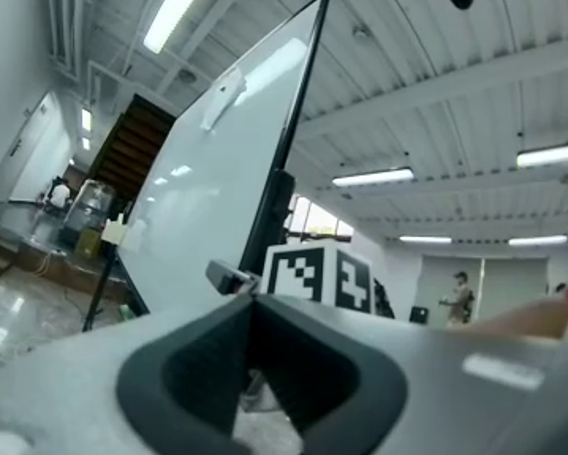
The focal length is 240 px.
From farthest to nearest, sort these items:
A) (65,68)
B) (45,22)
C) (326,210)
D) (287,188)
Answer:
(326,210)
(65,68)
(45,22)
(287,188)

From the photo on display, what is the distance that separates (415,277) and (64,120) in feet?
26.510

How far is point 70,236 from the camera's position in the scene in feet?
8.469

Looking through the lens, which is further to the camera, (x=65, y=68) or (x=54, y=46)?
(x=65, y=68)

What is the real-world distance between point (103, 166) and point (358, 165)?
4.051m

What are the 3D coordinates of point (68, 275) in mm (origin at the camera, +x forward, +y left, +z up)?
(1965, 2237, -635)

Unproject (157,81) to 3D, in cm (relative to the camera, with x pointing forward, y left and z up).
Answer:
(243.9, 163.4, 188.8)

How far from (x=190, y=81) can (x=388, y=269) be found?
17.739 ft

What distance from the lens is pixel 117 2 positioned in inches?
49.57

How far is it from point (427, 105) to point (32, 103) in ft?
15.928

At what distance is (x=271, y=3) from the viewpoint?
4.281 feet

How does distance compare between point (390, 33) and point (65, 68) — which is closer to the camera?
point (390, 33)

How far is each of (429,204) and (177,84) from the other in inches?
176.02

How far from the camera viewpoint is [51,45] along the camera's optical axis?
1.489 m

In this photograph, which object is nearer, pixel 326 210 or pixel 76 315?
pixel 76 315

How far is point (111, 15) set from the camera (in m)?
1.398

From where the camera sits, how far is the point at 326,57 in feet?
5.747

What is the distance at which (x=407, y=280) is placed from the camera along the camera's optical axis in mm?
5394

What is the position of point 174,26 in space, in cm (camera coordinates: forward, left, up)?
(127.6, 79.8, 152.4)

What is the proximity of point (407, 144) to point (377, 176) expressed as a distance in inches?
20.93

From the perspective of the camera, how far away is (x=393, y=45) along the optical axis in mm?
1465

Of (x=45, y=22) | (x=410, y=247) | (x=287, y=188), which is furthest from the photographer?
(x=410, y=247)

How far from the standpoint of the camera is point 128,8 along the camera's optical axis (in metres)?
1.346
